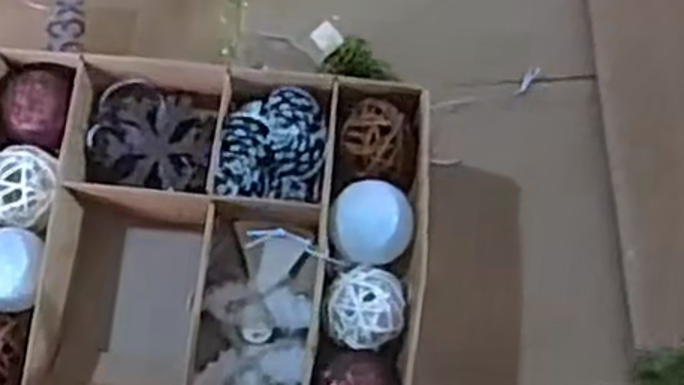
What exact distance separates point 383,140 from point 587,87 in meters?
0.147

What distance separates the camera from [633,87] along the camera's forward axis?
21.24 inches

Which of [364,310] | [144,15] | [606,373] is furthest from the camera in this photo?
[144,15]

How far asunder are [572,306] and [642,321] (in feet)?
0.113

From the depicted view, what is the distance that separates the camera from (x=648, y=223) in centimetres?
52.3

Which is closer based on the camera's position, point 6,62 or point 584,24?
point 6,62

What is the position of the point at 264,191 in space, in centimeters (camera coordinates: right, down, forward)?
(-3.7, -0.1, 46.2)

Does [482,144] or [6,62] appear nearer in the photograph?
[6,62]

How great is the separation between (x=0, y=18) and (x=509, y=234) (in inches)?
12.23

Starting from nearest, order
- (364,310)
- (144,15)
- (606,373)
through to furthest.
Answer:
(364,310)
(606,373)
(144,15)

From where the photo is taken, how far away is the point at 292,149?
45.9cm

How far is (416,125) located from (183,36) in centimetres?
15.7

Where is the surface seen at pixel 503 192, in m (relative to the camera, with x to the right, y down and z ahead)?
(0.084, 0.000, 0.526)

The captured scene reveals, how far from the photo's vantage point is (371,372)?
1.422ft

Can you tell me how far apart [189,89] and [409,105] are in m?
0.105

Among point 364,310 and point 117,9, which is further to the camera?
point 117,9

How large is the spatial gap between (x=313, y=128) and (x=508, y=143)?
0.427ft

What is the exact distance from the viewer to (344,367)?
0.434m

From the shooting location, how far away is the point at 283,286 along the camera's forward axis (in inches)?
18.23

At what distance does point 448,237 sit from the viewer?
519 millimetres

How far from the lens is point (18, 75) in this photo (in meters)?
0.463

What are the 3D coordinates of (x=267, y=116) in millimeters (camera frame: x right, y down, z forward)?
(-35, -36, 460)

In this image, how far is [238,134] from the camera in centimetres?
45.6
